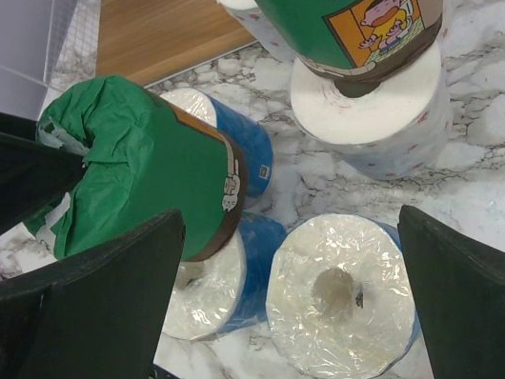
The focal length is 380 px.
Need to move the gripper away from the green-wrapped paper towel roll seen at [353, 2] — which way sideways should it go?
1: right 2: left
2
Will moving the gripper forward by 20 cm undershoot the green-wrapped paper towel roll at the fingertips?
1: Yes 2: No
2
